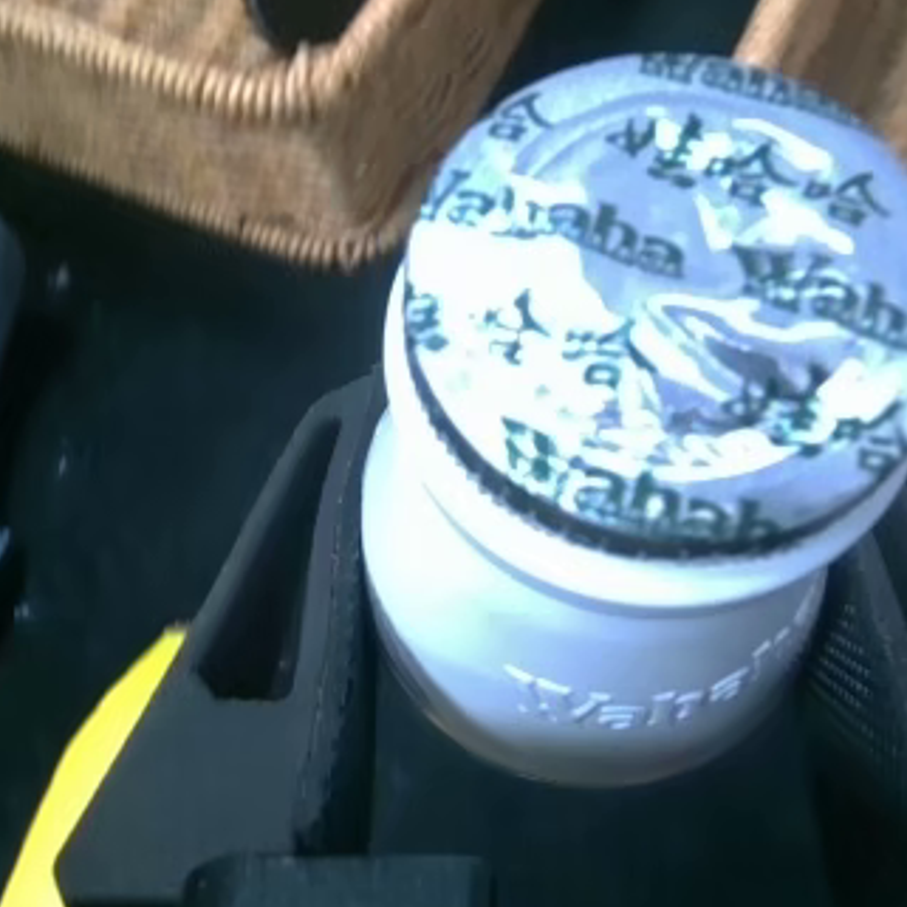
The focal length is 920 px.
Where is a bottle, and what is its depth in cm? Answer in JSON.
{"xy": [671, 315], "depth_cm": 6.1}
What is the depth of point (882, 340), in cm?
6.2
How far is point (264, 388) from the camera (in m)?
0.228
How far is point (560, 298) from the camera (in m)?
0.062
